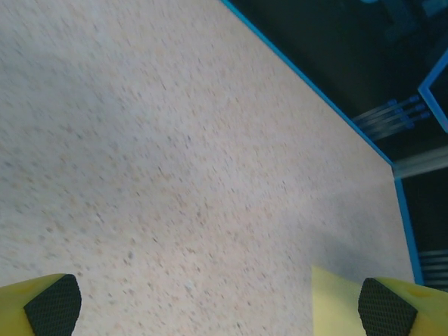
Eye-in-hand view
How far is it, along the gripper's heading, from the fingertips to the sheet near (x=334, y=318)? Approximately 21.7 centimeters.
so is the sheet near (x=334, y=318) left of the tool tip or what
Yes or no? No.
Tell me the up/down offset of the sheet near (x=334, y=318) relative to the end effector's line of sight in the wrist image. 28.9 centimeters down.
